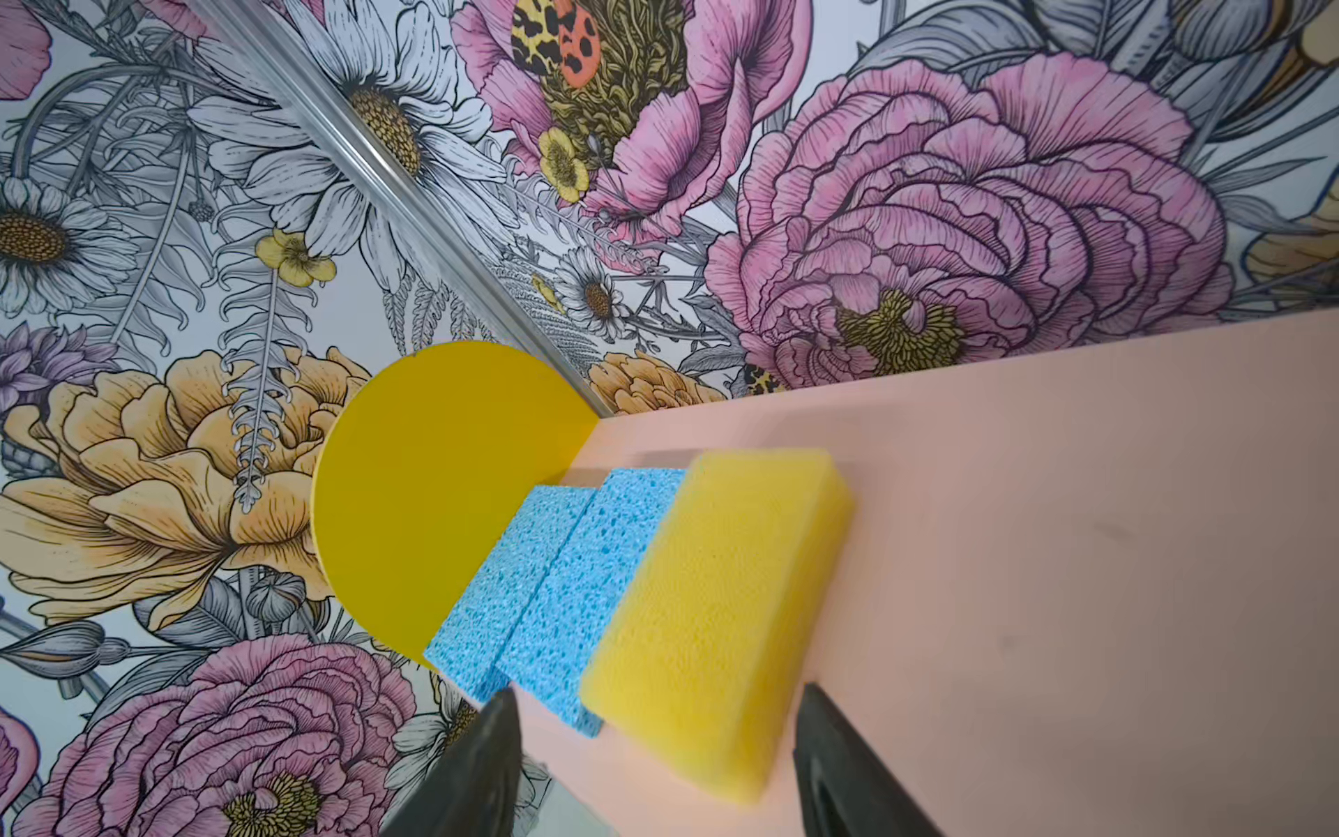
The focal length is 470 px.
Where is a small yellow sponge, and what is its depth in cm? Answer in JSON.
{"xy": [690, 678], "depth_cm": 15.0}
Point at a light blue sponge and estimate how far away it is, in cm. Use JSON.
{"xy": [555, 637], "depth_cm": 22.3}
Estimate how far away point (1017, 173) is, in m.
0.277
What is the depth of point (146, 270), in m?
0.454
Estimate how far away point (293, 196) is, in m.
0.528
